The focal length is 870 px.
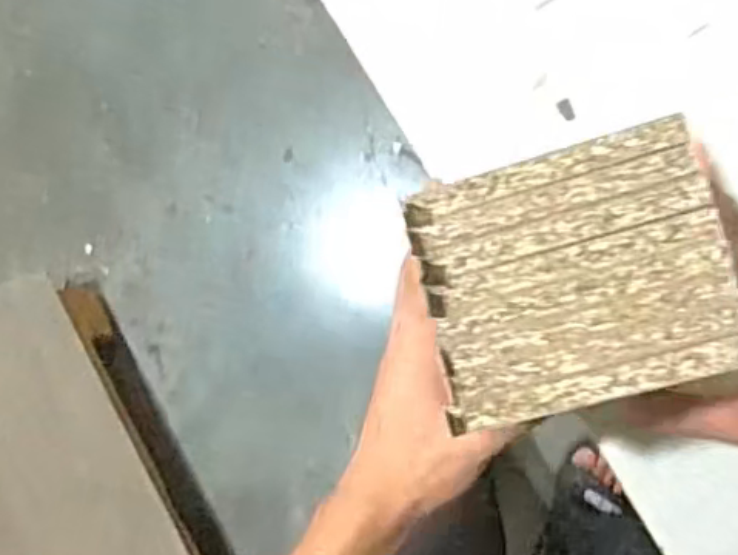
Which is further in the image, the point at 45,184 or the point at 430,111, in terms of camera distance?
the point at 45,184

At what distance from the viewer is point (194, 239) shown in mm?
1516

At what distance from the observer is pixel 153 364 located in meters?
1.50

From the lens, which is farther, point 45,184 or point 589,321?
point 45,184

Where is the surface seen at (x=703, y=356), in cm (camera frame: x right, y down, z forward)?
(12.7, 3.0, 32.4)

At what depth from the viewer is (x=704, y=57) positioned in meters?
0.62

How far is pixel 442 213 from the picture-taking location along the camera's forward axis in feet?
1.13

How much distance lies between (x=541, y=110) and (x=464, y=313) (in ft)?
1.10

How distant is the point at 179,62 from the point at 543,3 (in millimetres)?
1039

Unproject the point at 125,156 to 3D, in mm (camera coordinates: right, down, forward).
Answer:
(-429, -217, 1559)

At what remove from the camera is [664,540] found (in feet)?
2.02

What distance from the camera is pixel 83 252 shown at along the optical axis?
5.179 ft

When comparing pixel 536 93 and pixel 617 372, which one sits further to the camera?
pixel 536 93

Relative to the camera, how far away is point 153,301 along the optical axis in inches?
59.87

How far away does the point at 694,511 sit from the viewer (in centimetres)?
61.1

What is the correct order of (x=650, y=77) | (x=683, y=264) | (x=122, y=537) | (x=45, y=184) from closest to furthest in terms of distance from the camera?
(x=683, y=264), (x=650, y=77), (x=122, y=537), (x=45, y=184)

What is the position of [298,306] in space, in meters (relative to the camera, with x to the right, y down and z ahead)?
(-0.118, 0.046, 1.482)

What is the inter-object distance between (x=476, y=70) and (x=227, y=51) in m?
0.97

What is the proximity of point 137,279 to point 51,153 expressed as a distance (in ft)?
0.94

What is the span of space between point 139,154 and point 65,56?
23.9 centimetres

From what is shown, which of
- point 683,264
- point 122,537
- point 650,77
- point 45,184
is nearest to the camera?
point 683,264

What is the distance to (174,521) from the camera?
4.472ft

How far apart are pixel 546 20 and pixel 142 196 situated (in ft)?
3.42
